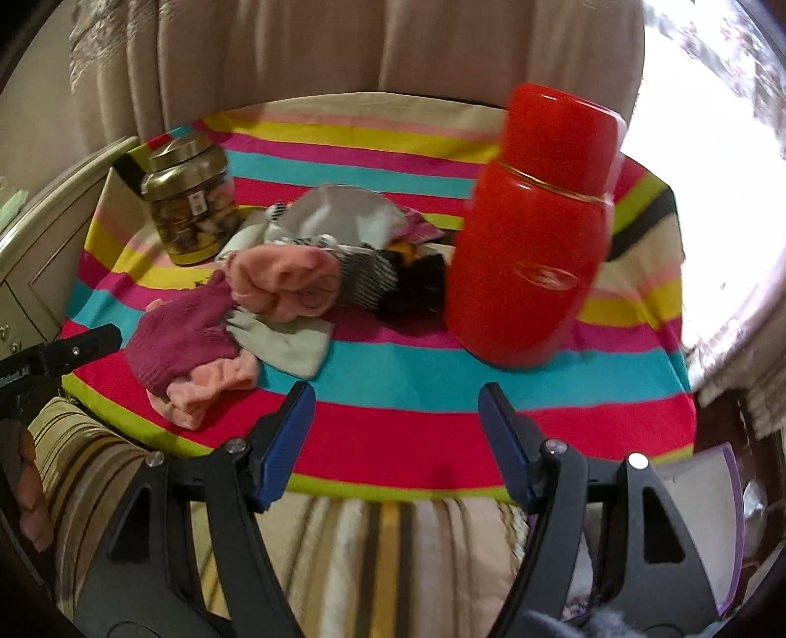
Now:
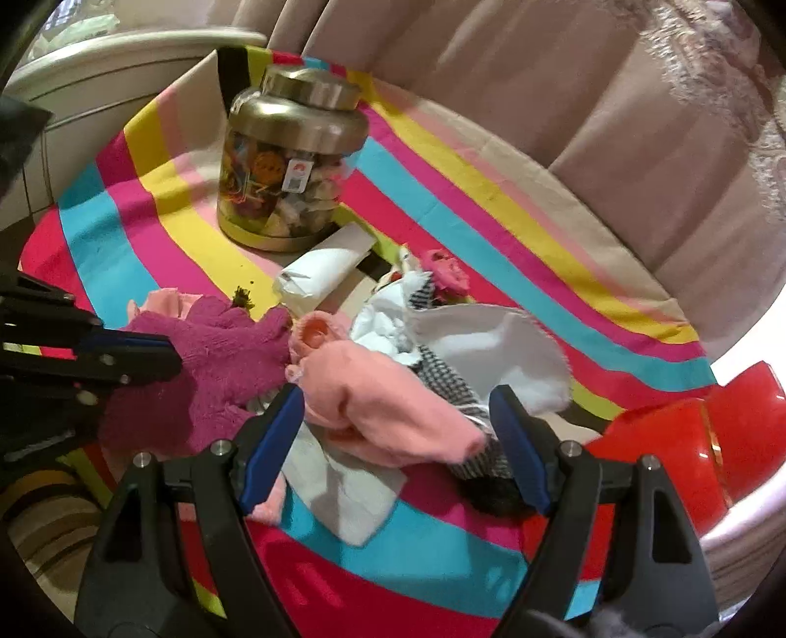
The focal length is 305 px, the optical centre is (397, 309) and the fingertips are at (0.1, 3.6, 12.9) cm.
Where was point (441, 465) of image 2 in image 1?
[351, 305]
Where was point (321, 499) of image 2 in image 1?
[279, 356]
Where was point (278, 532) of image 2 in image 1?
[261, 391]
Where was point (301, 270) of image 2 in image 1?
[227, 250]
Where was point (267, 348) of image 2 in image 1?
[216, 289]
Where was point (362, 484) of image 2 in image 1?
[302, 337]
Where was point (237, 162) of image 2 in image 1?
[164, 219]
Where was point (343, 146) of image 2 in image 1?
[214, 169]
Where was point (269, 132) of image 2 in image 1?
[170, 188]
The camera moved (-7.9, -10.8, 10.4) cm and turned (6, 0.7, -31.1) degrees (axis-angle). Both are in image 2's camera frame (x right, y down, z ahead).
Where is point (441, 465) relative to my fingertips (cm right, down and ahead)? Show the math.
In image 1: (351, 305)
Lens distortion: too large to triangulate
Depth by eye ≈ 20.6 cm
Right of the camera ≈ 3.3 cm
Down from the camera ≈ 11.8 cm
From the fingertips = (right, down, depth) − fingertips = (3.3, 11.8, 20.6) − (0.1, 3.6, 12.9) = (3.2, 8.2, 7.7) cm
If I closed now, would that point be between the fingertips? no
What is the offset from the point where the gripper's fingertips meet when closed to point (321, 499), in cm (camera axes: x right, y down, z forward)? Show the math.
In image 1: (279, 356)
Lens distortion: too large to triangulate
Depth by eye ≈ 15.0 cm
Right of the camera ≈ -4.5 cm
Down from the camera ≈ 11.3 cm
From the fingertips = (right, down, depth) − fingertips = (-4.5, 11.3, 15.0) − (0.1, 3.6, 12.9) = (-4.6, 7.7, 2.1) cm
If I closed now, would that point be between the fingertips? no
